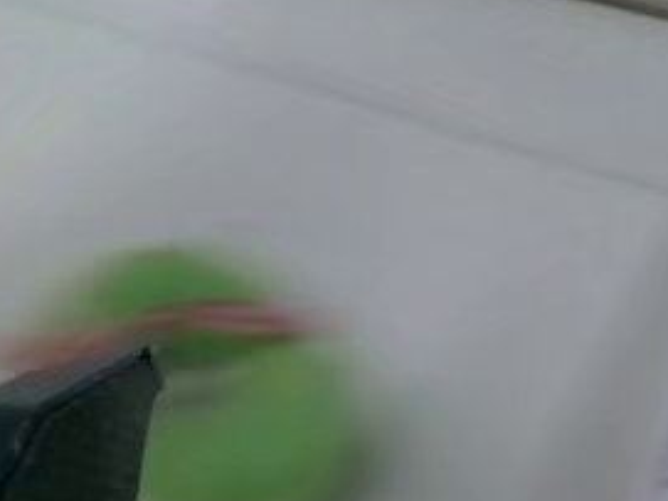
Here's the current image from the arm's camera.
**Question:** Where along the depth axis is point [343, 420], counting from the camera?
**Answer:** About 17.8 cm.

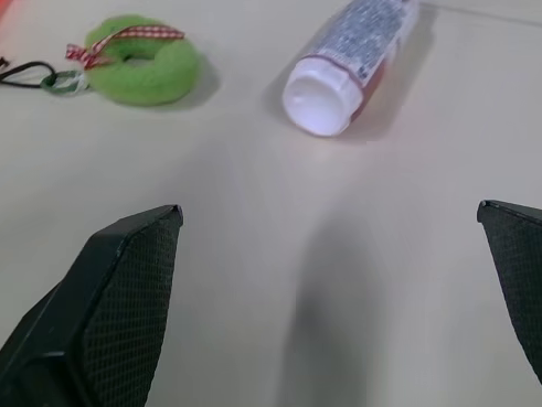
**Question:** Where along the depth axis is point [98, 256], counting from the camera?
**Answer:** About 7.1 cm.

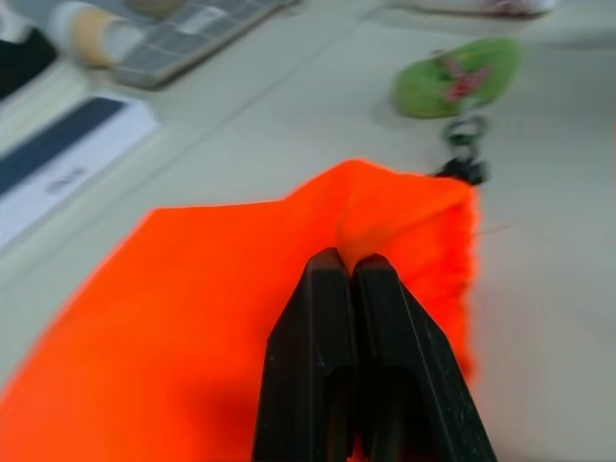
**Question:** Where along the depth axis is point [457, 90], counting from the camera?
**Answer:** About 21.1 cm.

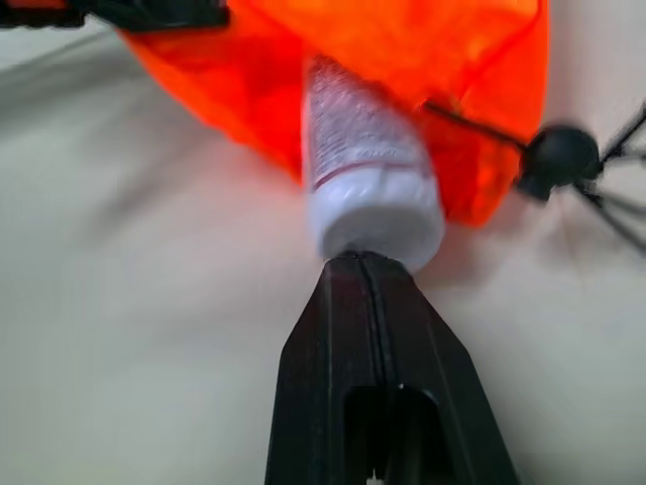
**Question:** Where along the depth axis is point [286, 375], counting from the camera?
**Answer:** About 6.3 cm.

